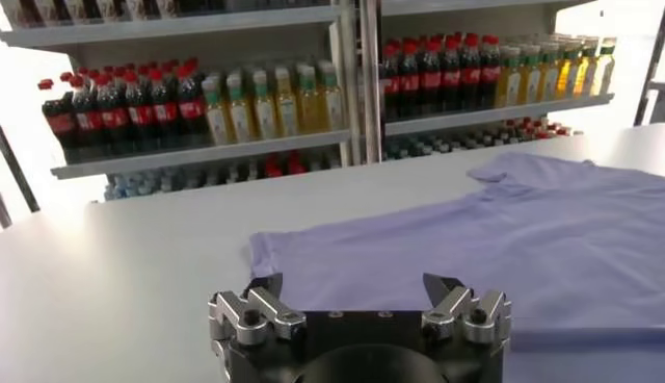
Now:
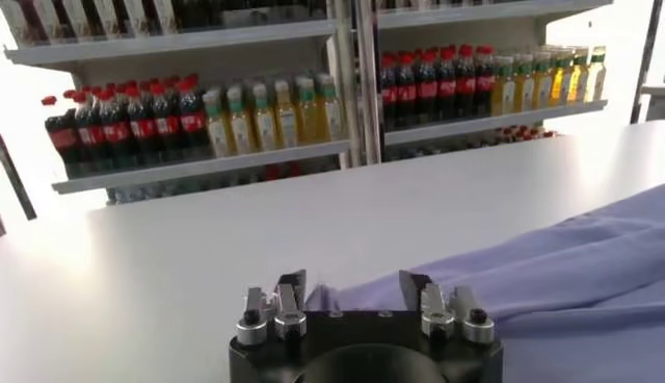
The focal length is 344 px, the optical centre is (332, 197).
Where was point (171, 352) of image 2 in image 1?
[168, 363]
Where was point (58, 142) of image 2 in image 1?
[56, 126]
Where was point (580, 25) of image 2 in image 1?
[591, 14]
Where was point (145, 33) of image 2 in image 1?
[143, 17]
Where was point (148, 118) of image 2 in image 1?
[146, 104]
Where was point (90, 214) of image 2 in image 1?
[89, 210]
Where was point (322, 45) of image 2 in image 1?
[325, 30]
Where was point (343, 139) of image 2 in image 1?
[344, 129]
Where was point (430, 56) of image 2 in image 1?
[435, 45]
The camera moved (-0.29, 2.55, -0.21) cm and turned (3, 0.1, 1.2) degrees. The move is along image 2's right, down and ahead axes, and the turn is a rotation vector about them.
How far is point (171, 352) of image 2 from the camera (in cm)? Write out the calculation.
In image 1: (168, 363)
Lens distortion: small
Corrected for the turn = (168, 363) rotated by (-3, -0.1, -1.2) degrees = (167, 390)
Shift in y = 390 - 352 = 38 px
Pixels from centre = 390 - 197 = 193 px
Depth = (focal length · move down - pixels from centre · move ahead) / shift = (344 · 2.55 - 193 · (-0.21)) / 38 = (877.2 - (-40.53)) / 38 = 917.73 / 38 = 24.2 cm
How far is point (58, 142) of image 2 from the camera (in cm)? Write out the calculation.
In image 1: (56, 126)
Lens distortion: small
Corrected for the turn = (56, 126) rotated by (-3, -0.1, -1.2) degrees = (56, 150)
Shift in y = 150 - 142 = 8 px, too small to triangulate
Depth ≈ 96.9 cm
